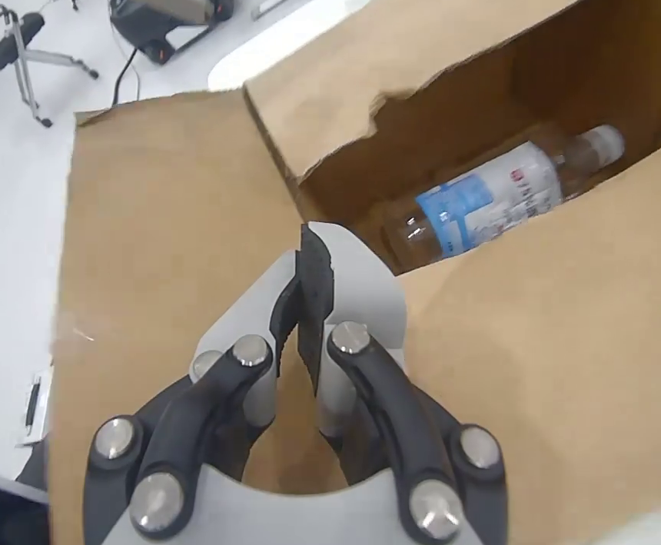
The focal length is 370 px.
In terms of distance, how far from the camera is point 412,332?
171 mm

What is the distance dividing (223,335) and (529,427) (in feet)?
0.356

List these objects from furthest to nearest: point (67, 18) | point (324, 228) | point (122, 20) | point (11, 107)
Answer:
point (67, 18), point (11, 107), point (122, 20), point (324, 228)

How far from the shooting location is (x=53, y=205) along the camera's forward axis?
5.473 feet

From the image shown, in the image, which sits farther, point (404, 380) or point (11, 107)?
point (11, 107)

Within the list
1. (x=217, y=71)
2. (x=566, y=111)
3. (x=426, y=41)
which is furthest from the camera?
(x=217, y=71)

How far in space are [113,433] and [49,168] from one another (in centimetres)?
237.3

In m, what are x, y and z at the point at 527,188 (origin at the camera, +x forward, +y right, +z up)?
(0.263, 0.138, 0.059)

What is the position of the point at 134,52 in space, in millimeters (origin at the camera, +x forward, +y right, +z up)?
(2120, -1234, 1376)

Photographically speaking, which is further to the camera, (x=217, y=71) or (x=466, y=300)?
(x=217, y=71)

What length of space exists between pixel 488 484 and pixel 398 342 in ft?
0.125

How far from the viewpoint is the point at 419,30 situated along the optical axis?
21.0 cm

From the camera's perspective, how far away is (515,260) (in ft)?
0.568

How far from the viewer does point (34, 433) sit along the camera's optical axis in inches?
44.83

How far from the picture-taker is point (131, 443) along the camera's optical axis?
66 millimetres

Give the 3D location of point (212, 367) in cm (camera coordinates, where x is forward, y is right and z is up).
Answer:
(8.0, -2.6, -2.1)

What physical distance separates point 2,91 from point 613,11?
3.843 m

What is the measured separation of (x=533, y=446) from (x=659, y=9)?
23.8cm

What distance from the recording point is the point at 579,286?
0.152m

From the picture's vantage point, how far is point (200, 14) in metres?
0.155

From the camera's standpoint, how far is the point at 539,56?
0.933 ft

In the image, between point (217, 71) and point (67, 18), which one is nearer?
point (217, 71)

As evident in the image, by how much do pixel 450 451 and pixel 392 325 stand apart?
3.4cm
